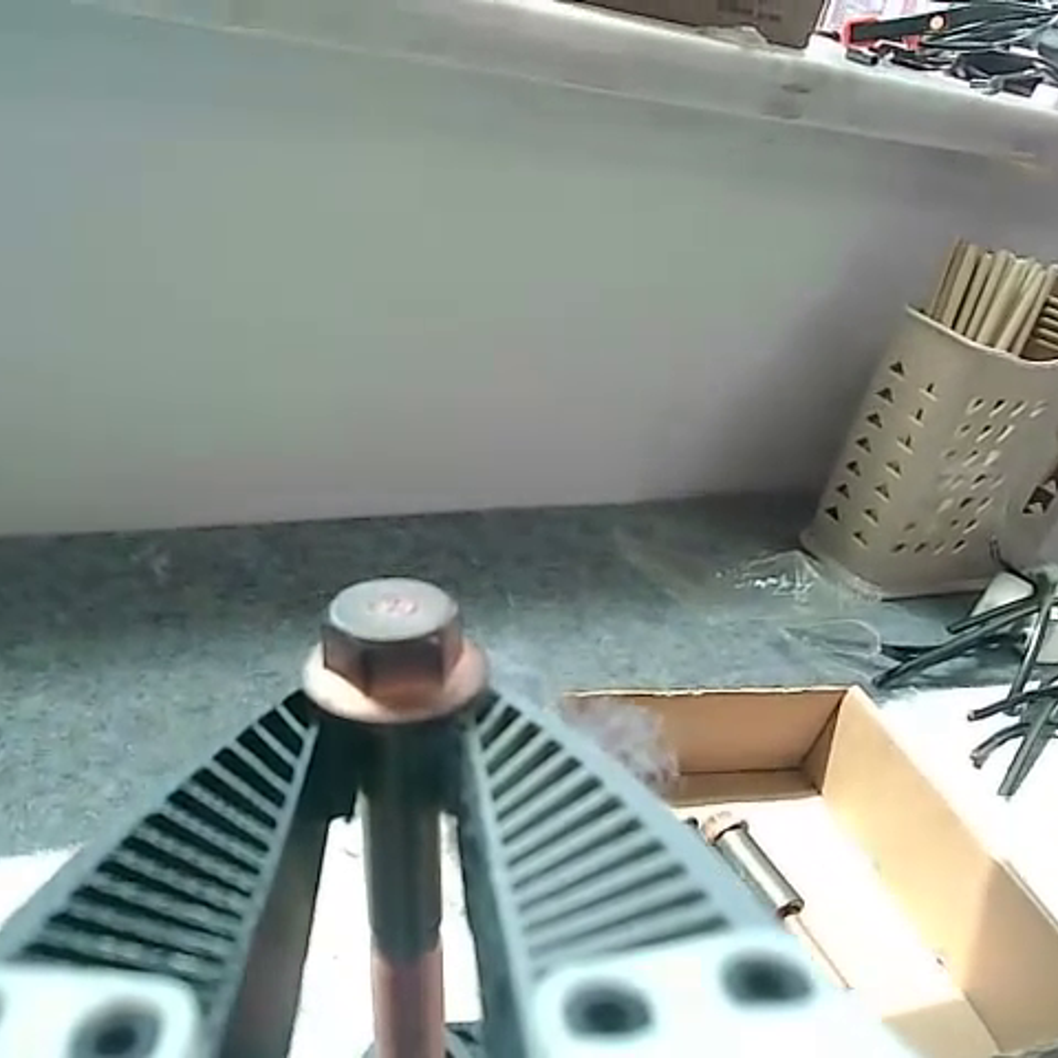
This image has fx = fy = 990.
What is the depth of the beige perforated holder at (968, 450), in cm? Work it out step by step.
True size ≈ 15.2 cm
Edges: (908, 594), (1015, 357)
Size in the image = √((1015 - 908)² + (594 - 357)²) = 260 px
Depth = focal length · true size / size in the image = 990 · 15.2 / 260 = 57.9 cm
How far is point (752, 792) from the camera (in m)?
0.428
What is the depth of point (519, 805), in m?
0.099
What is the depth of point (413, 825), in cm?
11.4
